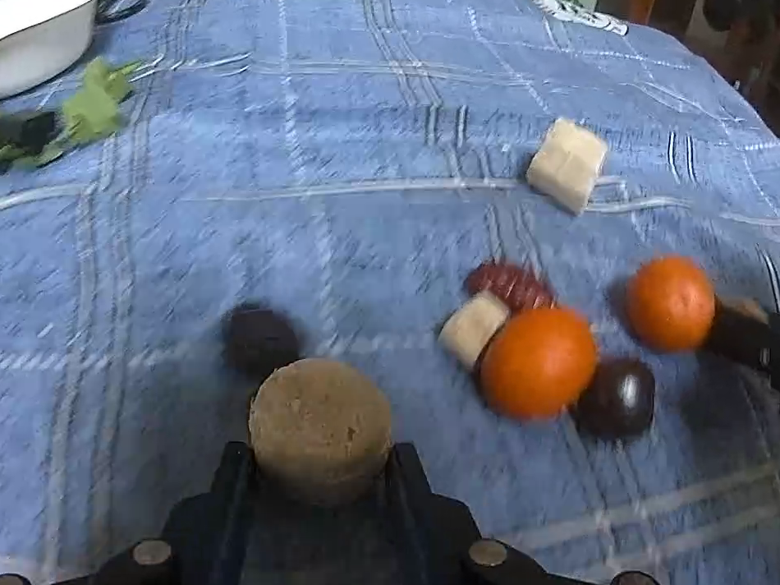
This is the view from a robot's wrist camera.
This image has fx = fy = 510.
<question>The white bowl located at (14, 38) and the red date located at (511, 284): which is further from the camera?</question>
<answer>white bowl</answer>
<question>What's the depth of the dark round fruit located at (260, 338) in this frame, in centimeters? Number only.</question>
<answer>14.0</answer>
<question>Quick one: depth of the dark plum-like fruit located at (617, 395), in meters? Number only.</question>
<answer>0.130</answer>
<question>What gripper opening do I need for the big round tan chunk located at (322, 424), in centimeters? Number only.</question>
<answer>3.2</answer>
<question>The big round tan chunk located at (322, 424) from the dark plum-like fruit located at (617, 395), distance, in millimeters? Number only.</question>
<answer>90</answer>
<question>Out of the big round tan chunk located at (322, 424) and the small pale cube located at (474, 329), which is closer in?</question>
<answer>big round tan chunk</answer>
